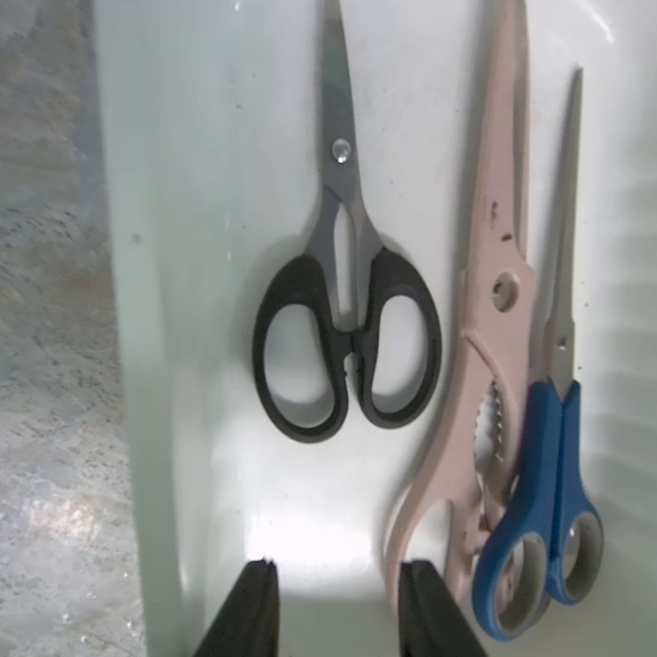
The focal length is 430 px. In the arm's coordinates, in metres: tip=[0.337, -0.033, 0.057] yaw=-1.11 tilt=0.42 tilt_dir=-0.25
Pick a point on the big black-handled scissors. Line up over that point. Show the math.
Big black-handled scissors: pixel (387, 276)
Going straight down, the gripper lands at: (300, 483)
Error right in the picture ≈ 0.026 m
Error up in the picture ≈ 0.060 m
Picture right, in the arm's axes = (cos(yaw), sin(yaw)) = (cos(-1.11), sin(-1.11)) = (0.445, -0.896)
Picture up, in the arm's axes = (-sin(yaw), cos(yaw)) = (0.896, 0.445)
Move = error right × picture right + error up × picture up = 0.026 × (0.445, -0.896) + 0.060 × (0.896, 0.445) = (0.065, 0.003) m
Goal = tip + move = (0.337, -0.033) + (0.065, 0.003) = (0.402, -0.030) m
Length of the move = √(0.065² + 0.003²) = 0.065 m
Lined up before moving (within 0.02 m)? 0.065 ≥ 0.02, so no
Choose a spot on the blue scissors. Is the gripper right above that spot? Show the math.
Blue scissors: pixel (550, 532)
Going straight down, the gripper lands at: (300, 483)
Error right in the picture ≈ 0.083 m
Error up in the picture ≈ -0.021 m
Picture right, in the arm's axes = (cos(yaw), sin(yaw)) = (cos(-1.11), sin(-1.11)) = (0.445, -0.896)
Picture up, in the arm's axes = (-sin(yaw), cos(yaw)) = (0.896, 0.445)
Move = error right × picture right + error up × picture up = 0.083 × (0.445, -0.896) + (-0.021) × (0.896, 0.445) = (0.018, -0.084) m
Goal = tip + move = (0.337, -0.033) + (0.018, -0.084) = (0.355, -0.117) m
Length of the move = √(0.018² + (-0.084)²) = 0.086 m
Lined up (within 0.02 m)? 0.086 ≥ 0.02, so no
